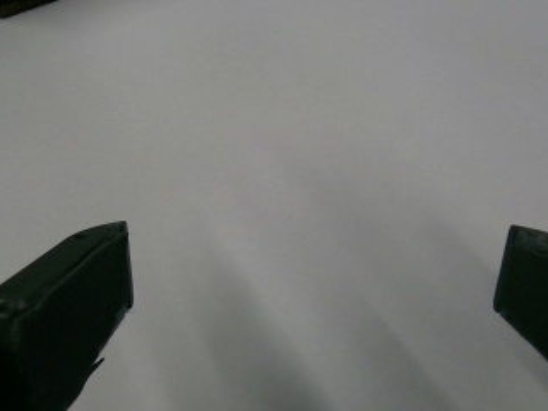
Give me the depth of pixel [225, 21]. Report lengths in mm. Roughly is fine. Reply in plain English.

Depth: 263 mm.

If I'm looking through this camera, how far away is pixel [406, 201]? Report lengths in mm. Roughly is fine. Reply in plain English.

Roughly 161 mm.

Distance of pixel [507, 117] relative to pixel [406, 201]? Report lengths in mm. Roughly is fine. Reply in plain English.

Looks like 76 mm.

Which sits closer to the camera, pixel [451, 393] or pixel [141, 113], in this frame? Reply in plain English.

Pixel [451, 393] is nearer.

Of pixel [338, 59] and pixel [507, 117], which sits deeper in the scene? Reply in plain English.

Pixel [338, 59] is farther.

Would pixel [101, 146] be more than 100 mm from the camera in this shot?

Yep.

